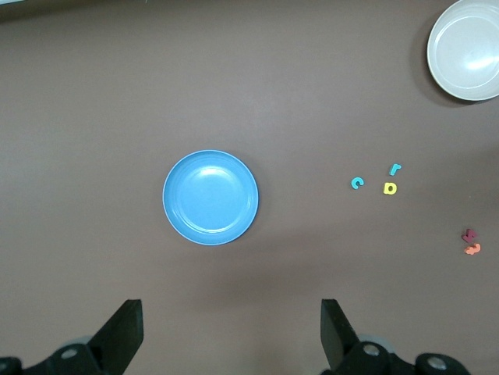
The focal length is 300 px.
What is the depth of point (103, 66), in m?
0.63
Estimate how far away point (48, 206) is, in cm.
66.2
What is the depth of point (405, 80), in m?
0.61
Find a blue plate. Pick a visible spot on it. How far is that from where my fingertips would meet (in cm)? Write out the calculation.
Where the fingertips would meet: pixel (232, 305), depth ~ 16.4 cm
Blue plate: pixel (210, 191), depth ~ 64.0 cm
Forward = object depth - fingertip depth = 64.0 - 16.4 = 47.6 cm
Right of the fingertips ~ -7.6 cm
Down from the fingertips ~ -6.2 cm
Distance = sqrt(forward**2 + right**2 + down**2) = sqrt(47.6**2 + (-7.6)**2 + (-6.2)**2) = 48.6 cm
